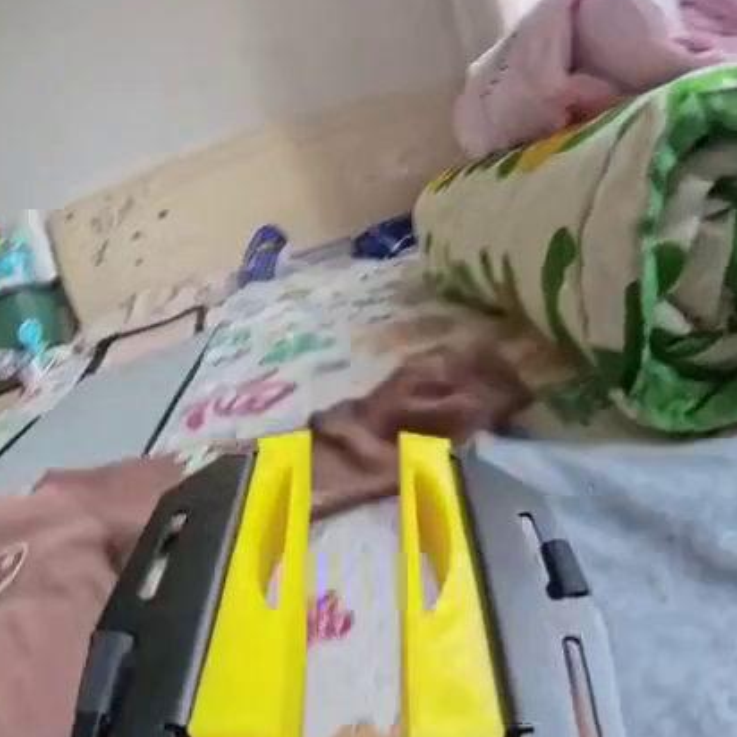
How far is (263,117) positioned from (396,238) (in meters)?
1.148

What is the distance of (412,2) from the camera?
258.2 centimetres

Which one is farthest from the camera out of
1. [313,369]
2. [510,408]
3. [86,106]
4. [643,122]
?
[86,106]

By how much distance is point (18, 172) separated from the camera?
261.8 cm

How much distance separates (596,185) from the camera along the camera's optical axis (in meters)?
0.531

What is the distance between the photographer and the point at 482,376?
827 millimetres

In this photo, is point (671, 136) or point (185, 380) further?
point (185, 380)

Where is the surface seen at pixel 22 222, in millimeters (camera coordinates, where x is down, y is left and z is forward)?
(-961, 2081, 2632)

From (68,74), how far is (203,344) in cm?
230.1

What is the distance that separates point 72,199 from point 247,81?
1242mm

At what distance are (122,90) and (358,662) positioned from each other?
3254 mm

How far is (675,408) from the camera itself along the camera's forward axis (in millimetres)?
522

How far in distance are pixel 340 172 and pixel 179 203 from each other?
0.932 meters

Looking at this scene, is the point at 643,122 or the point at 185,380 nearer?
the point at 643,122

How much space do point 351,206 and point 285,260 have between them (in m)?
0.494

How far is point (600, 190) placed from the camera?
51.4 cm

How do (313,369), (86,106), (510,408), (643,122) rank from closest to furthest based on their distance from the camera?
(643,122) < (510,408) < (313,369) < (86,106)

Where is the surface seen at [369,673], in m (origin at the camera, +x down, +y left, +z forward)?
(0.230, -0.002, 0.340)

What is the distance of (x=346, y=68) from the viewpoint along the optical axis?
8.804ft

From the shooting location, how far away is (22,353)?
2.374 metres

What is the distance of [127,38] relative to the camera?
8.166 feet

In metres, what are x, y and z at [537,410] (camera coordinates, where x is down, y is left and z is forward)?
(0.056, -0.246, 0.714)

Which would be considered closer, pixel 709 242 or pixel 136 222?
pixel 709 242
